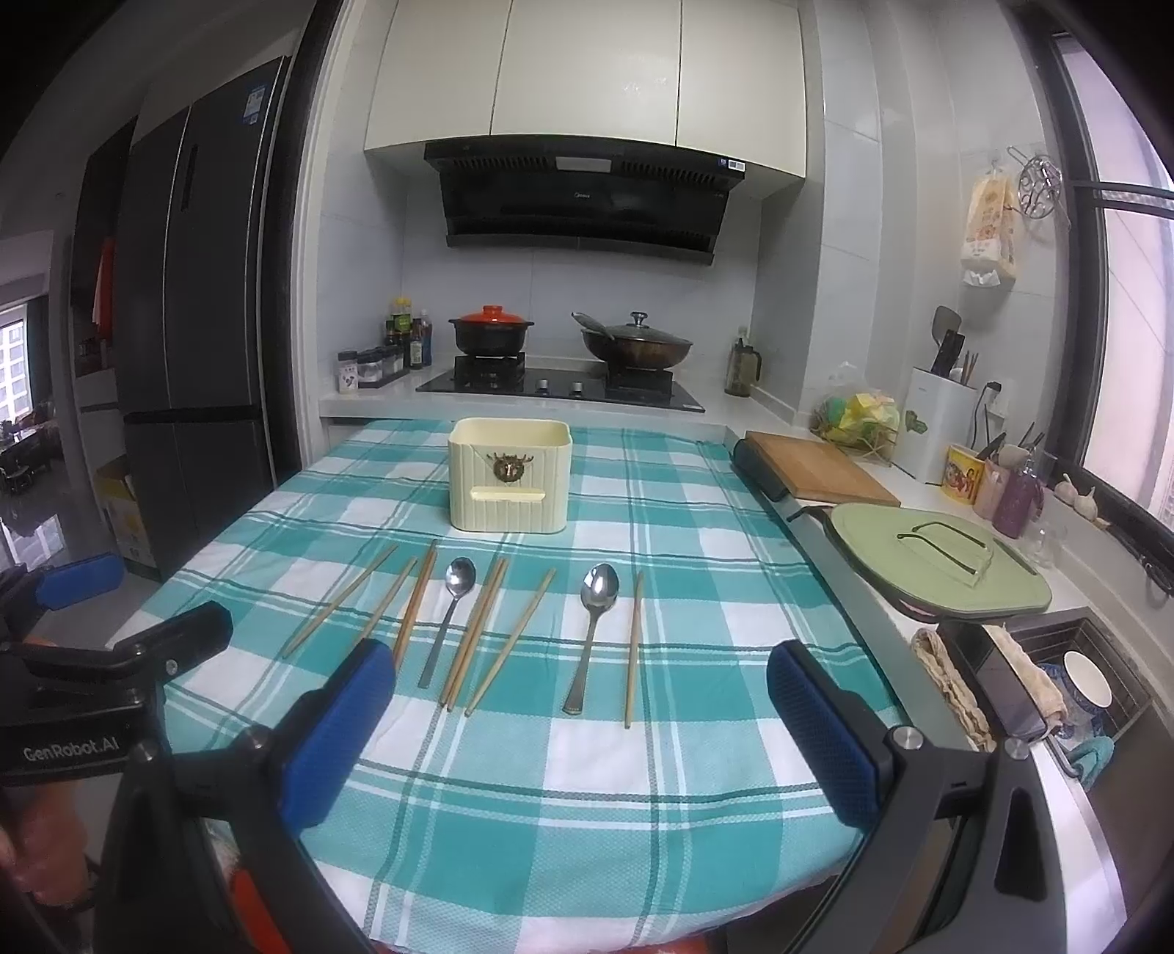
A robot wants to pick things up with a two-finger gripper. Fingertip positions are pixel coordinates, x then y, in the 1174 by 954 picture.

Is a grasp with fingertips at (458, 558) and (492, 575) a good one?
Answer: No

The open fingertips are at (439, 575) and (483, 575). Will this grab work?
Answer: Yes

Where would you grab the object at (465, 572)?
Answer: [[437, 581], [484, 578]]

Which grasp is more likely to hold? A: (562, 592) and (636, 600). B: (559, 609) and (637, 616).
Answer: A

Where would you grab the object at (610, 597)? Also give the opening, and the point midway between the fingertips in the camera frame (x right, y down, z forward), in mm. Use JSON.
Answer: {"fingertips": [[573, 589], [625, 591]], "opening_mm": 58, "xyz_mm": [23, 91, 489]}

